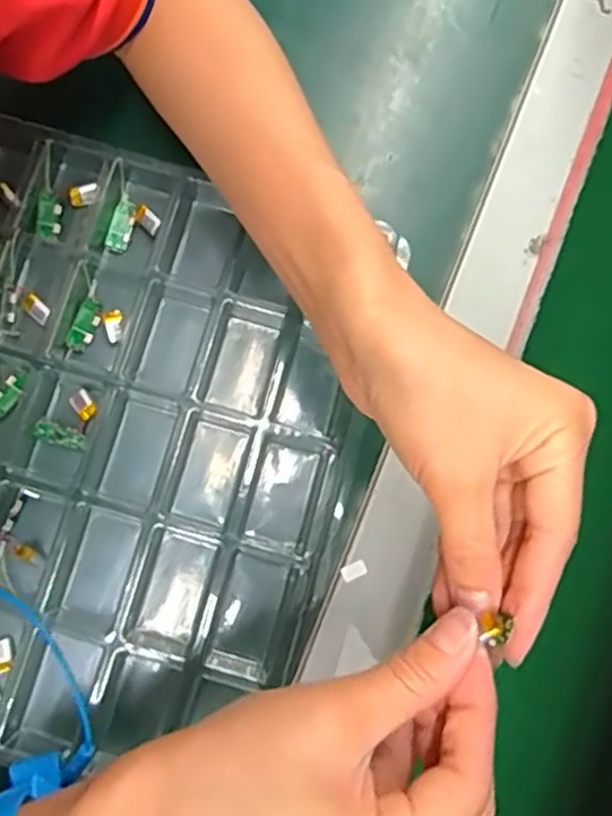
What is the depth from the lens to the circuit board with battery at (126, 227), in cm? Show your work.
Edges: (140, 204), (120, 254)
Physical size across the view ≈ 2.9 cm
Size in the image = √((140 - 120)² + (254 - 204)²) = 54 px
Focal length ≈ 740 px
Depth = focal length · physical size / size in the image = 740 · 2.9 / 54 = 39.7 cm
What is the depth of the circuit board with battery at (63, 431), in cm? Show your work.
Edges: (35, 439), (91, 394)
Physical size across the view ≈ 3.6 cm
Size in the image = √((91 - 35)² + (439 - 394)²) = 72 px
Depth = focal length · physical size / size in the image = 740 · 3.6 / 72 = 37.0 cm
